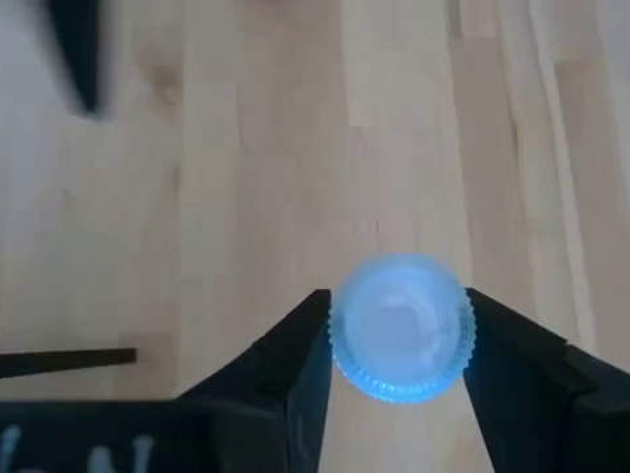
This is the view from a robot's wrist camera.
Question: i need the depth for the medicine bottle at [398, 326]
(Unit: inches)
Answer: roughly 3.4 in

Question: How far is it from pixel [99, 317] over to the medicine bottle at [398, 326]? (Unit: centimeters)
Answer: roughly 31.9 cm

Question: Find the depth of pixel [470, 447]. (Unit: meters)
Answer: roughly 0.309 m

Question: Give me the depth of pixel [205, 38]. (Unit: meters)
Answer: roughly 0.381 m

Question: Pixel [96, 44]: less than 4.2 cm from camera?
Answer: no

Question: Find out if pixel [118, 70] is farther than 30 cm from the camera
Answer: yes

